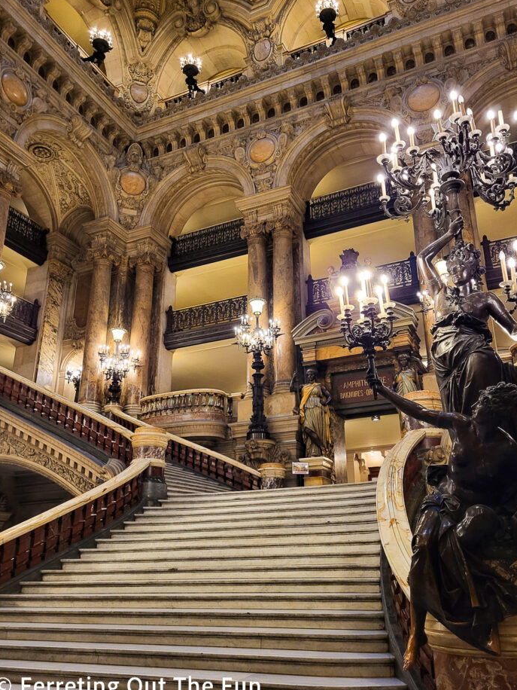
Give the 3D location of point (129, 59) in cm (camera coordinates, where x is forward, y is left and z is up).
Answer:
(1897, 443, 980)

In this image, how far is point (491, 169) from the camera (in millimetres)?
6771

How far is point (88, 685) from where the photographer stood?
3805 millimetres

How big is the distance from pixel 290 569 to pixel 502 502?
328 centimetres

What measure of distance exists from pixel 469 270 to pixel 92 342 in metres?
13.4

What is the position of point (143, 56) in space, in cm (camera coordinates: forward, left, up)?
(1918, 401, 1004)

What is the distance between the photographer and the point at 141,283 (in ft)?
56.3

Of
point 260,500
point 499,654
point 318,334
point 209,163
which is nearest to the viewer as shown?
point 499,654

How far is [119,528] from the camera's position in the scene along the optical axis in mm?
7455

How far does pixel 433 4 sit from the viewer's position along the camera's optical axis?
49.2ft

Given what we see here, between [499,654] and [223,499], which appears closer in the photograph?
[499,654]

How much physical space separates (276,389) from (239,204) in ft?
18.9

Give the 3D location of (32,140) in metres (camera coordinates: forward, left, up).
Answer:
(16.15, 6.58, 5.96)

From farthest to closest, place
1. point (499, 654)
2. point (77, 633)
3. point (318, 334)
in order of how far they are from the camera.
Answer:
point (318, 334) → point (77, 633) → point (499, 654)

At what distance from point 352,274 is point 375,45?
640 centimetres

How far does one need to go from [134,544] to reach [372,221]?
39.5 feet

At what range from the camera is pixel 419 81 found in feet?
47.9

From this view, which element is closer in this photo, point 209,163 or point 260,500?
point 260,500

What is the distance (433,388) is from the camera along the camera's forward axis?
12.4 meters

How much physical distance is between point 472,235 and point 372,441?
7987 millimetres

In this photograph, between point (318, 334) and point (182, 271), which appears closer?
point (318, 334)

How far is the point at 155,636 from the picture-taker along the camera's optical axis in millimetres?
4407

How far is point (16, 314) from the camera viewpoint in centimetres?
1741
